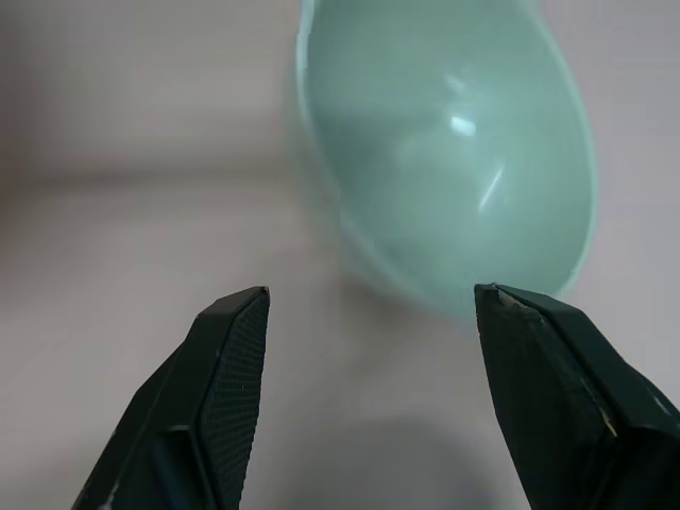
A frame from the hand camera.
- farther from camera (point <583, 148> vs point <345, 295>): Point <583, 148>
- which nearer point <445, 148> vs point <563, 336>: Point <563, 336>
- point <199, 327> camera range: 7.5 cm
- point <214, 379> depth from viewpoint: 6.5 cm
